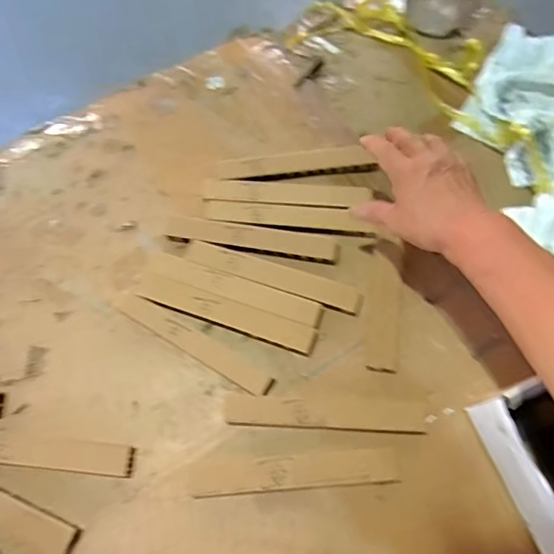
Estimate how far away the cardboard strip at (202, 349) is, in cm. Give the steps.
Endpoints: (115, 294), (268, 389)
Actual size ≈ 19.3 cm
Size in pixels = sqrt((268 - 115)^2 + (389 - 294)^2) = 180 px
Focal length ≈ 470 px
Depth = focal length * actual size / size in pixels = 470 * 19.3 / 180 = 50.4 cm
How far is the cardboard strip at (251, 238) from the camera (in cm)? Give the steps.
Endpoints: (167, 223), (338, 251)
Actual size ≈ 20.1 cm
Size in pixels = sqrt((338 - 167)^2 + (251 - 223)^2) = 173 px
Depth = focal length * actual size / size in pixels = 470 * 20.1 / 173 = 54.6 cm
